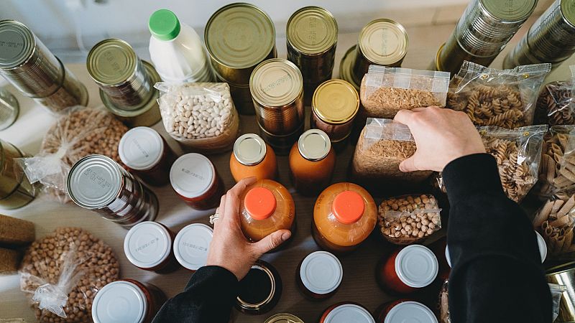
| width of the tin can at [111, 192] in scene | 0.069m |
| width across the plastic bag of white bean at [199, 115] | 0.100m |
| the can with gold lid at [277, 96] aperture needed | 0.068m |
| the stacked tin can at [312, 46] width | 0.068m |
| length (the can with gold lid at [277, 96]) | 0.105m |
